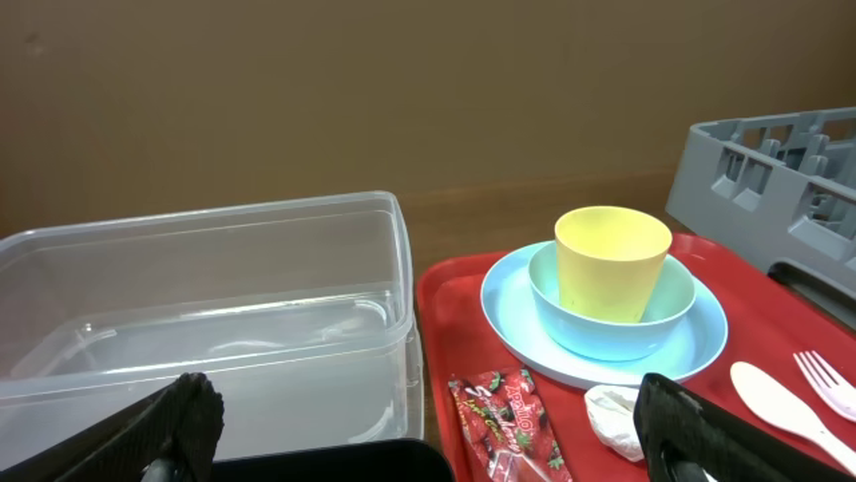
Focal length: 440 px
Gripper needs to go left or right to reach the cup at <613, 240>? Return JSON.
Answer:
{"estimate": "right"}
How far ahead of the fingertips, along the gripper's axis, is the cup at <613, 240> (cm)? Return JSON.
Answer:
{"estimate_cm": 22.1}
